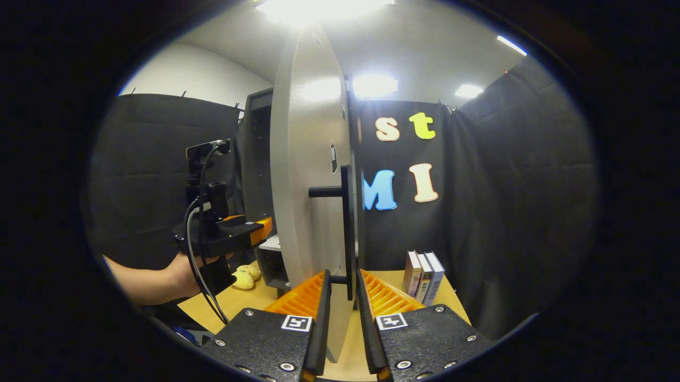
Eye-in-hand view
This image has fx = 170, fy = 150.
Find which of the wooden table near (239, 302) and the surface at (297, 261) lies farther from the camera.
the wooden table near (239, 302)
